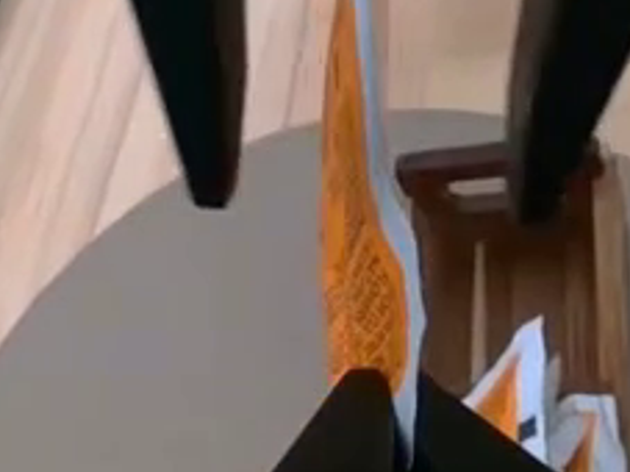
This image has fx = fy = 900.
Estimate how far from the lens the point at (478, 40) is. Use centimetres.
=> Around 41.6 cm.
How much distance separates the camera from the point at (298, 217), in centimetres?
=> Close to 40.3 cm.
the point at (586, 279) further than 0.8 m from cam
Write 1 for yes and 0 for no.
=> 0
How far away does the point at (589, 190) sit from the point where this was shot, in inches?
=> I'd estimate 12.1 in.
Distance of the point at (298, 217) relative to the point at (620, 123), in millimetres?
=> Approximately 142 mm.
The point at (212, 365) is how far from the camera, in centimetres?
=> About 38.2 cm.
